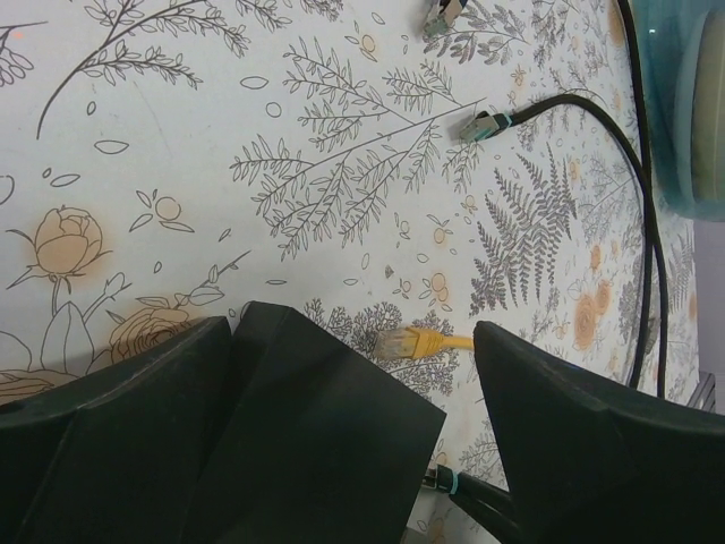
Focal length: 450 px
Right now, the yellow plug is 65 millimetres from the gripper tips.
